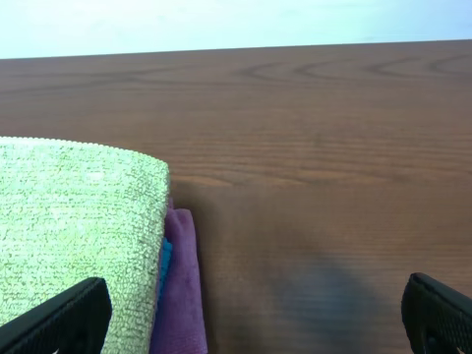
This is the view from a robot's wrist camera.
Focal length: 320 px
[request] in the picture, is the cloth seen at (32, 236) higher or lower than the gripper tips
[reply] Higher.
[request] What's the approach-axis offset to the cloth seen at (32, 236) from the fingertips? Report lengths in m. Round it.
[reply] ~0.06 m.
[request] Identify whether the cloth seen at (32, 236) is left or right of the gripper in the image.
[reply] Left.
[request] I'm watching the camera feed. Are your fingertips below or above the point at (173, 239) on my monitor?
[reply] Below.
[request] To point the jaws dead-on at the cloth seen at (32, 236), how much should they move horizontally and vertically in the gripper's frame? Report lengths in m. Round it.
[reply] Left by 0.11 m; down by 0.02 m.
